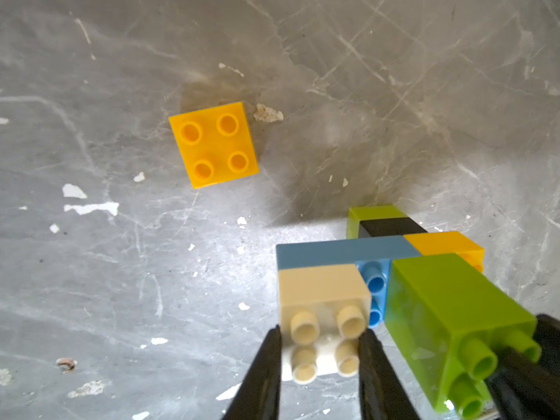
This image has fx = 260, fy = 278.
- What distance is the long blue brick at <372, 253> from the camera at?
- 4.5 inches
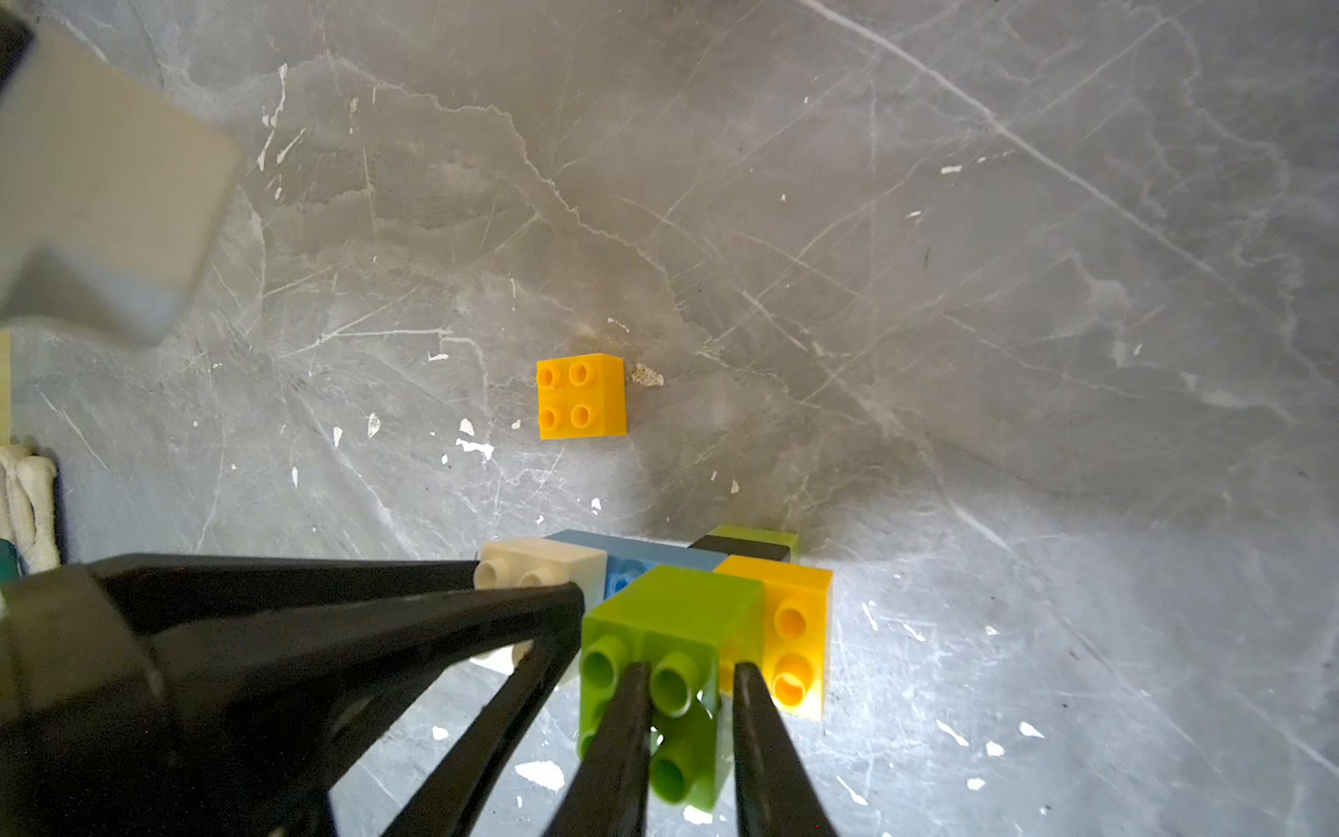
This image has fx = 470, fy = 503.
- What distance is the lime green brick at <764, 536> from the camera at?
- 6.6 inches
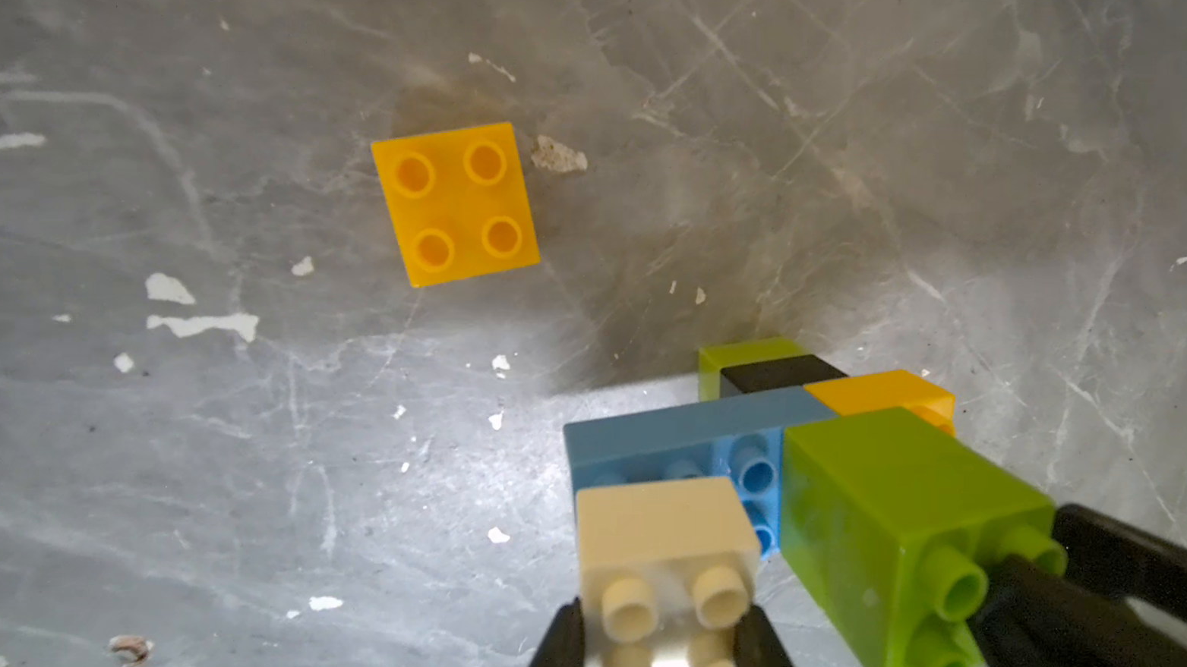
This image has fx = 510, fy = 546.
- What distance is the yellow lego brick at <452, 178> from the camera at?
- 4.7 inches
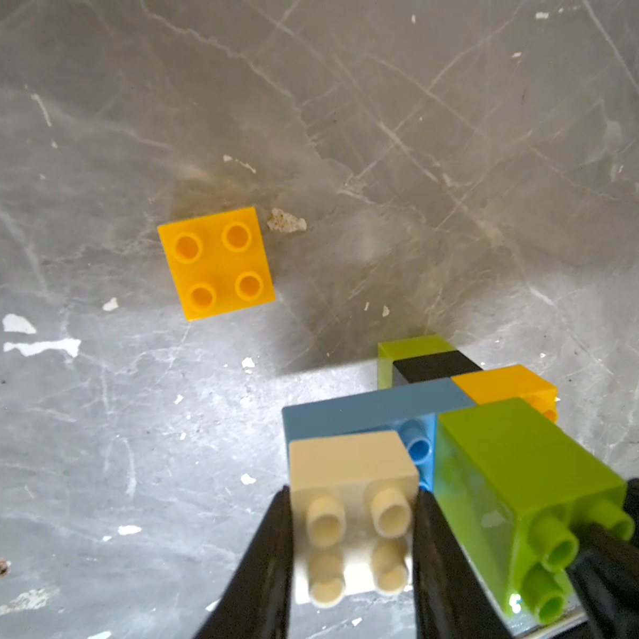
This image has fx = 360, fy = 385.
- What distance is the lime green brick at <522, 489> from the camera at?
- 3.3 inches
